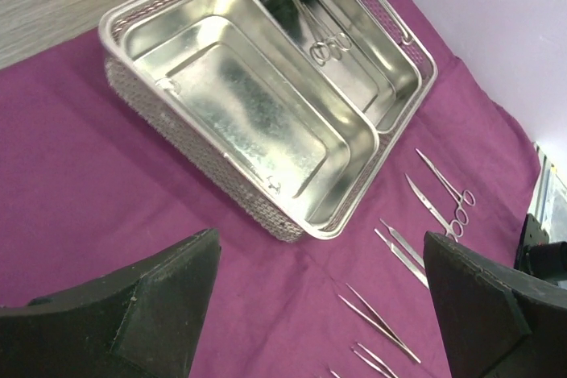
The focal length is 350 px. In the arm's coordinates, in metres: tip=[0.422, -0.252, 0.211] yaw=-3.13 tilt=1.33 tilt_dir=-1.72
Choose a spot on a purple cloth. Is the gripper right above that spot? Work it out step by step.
Purple cloth: at (97, 197)
Going straight down, the gripper lands at: (207, 291)
Error right in the picture ≈ -0.096 m
Error up in the picture ≈ 0.065 m
Picture right, in the arm's axes = (cos(yaw), sin(yaw)) = (cos(-3.13), sin(-3.13)) = (-1.000, -0.012)
Picture up, in the arm's axes = (-sin(yaw), cos(yaw)) = (0.012, -1.000)
Move = error right × picture right + error up × picture up = -0.096 × (-1.000, -0.012) + 0.065 × (0.012, -1.000) = (0.097, -0.064) m
Target = tip + move = (0.422, -0.252) + (0.097, -0.064) = (0.519, -0.316) m
Length of the move = √(0.097² + (-0.064)²) = 0.116 m
Lined up (within 0.02 m)? 0.116 ≥ 0.02, so no
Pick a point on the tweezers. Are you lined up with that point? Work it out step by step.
Tweezers: at (377, 322)
Going straight down, the gripper lands at: (207, 291)
Error right in the picture ≈ 0.191 m
Error up in the picture ≈ -0.019 m
Picture right, in the arm's axes = (cos(yaw), sin(yaw)) = (cos(-3.13), sin(-3.13)) = (-1.000, -0.012)
Picture up, in the arm's axes = (-sin(yaw), cos(yaw)) = (0.012, -1.000)
Move = error right × picture right + error up × picture up = 0.191 × (-1.000, -0.012) + (-0.019) × (0.012, -1.000) = (-0.191, 0.017) m
Target = tip + move = (0.422, -0.252) + (-0.191, 0.017) = (0.231, -0.235) m
Length of the move = √((-0.191)² + 0.017²) = 0.192 m
Lined up (within 0.02 m)? 0.192 ≥ 0.02, so no
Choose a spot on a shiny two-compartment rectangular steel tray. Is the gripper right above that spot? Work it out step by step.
Shiny two-compartment rectangular steel tray: at (284, 121)
Going straight down, the gripper lands at: (207, 291)
Error right in the picture ≈ 0.058 m
Error up in the picture ≈ 0.188 m
Picture right, in the arm's axes = (cos(yaw), sin(yaw)) = (cos(-3.13), sin(-3.13)) = (-1.000, -0.012)
Picture up, in the arm's axes = (-sin(yaw), cos(yaw)) = (0.012, -1.000)
Move = error right × picture right + error up × picture up = 0.058 × (-1.000, -0.012) + 0.188 × (0.012, -1.000) = (-0.056, -0.189) m
Target = tip + move = (0.422, -0.252) + (-0.056, -0.189) = (0.366, -0.441) m
Length of the move = √((-0.056)² + (-0.189)²) = 0.197 m
Lined up (within 0.02 m)? 0.197 ≥ 0.02, so no
